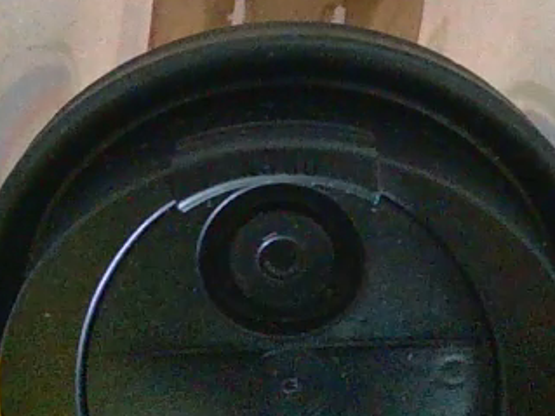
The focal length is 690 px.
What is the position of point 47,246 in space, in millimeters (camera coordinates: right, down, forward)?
(-25, 4, 76)

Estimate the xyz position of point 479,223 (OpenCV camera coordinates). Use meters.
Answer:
(0.021, 0.002, 0.073)

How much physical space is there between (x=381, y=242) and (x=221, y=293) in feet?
0.062

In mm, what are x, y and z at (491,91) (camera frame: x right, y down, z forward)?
(26, -14, 81)

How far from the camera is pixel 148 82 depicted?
7.7 centimetres

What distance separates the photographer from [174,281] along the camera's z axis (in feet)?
0.251

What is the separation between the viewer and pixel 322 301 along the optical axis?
3.06 inches

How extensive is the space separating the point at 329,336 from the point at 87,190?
0.103ft

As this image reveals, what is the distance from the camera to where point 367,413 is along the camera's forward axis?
8.0cm

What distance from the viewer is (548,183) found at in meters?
0.084

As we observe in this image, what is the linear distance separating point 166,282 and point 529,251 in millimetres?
40

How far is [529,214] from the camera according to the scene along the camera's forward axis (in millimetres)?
82

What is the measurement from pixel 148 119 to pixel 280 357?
31 millimetres

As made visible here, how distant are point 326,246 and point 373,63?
2.2 cm

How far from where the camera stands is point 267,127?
2.83 inches

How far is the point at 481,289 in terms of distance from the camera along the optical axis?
0.245 feet

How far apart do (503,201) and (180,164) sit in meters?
0.036

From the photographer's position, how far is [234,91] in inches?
3.15
